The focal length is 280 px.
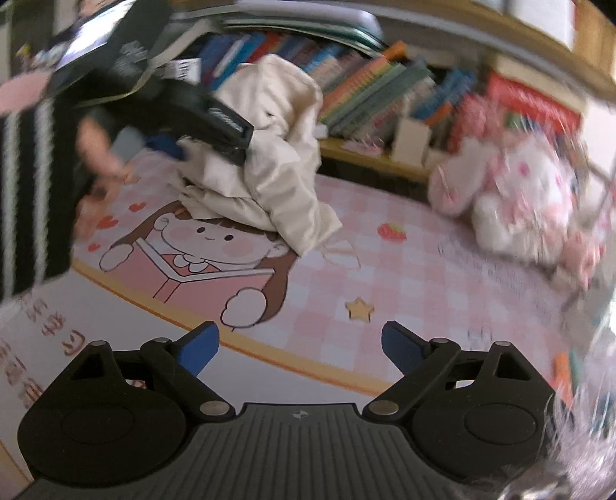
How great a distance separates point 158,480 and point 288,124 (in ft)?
1.104

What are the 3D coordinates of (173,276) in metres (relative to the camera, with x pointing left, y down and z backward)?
(0.114, 0.018, -0.246)

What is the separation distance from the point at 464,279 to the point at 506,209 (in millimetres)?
113

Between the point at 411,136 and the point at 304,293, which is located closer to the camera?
the point at 304,293

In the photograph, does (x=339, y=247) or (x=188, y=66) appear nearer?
(x=339, y=247)

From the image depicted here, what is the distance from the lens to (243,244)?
29.1 cm

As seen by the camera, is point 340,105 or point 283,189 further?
point 340,105

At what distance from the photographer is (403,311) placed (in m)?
0.244

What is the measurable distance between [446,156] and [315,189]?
22.3cm

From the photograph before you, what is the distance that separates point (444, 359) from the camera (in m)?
0.074

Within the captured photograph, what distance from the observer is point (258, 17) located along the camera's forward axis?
358mm

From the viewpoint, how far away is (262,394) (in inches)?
6.83

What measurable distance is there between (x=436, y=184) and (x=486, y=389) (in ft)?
1.268

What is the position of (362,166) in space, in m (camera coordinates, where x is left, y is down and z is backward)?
(-0.108, -0.150, -0.451)

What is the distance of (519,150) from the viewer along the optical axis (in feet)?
0.876

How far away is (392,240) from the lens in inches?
12.85

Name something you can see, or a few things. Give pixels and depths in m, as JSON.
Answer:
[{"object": "pink checked mat", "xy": [404, 277], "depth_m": 0.279}]

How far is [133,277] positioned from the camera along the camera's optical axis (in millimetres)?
239
